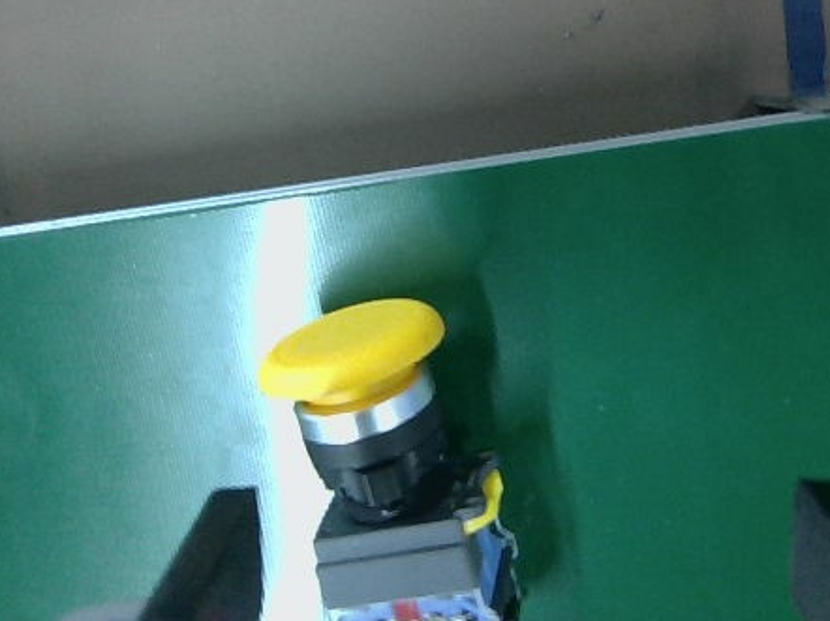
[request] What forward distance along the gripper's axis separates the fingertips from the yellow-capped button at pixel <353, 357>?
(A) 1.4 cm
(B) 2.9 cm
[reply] (A) 1.4 cm
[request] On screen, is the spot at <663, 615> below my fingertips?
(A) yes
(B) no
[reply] (A) yes
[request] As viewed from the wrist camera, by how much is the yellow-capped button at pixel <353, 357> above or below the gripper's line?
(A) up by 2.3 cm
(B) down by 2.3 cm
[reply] (A) up by 2.3 cm
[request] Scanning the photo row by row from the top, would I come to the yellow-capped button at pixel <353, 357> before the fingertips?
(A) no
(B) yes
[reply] (B) yes
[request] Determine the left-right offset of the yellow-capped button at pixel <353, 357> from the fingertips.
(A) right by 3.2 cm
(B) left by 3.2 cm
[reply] (B) left by 3.2 cm
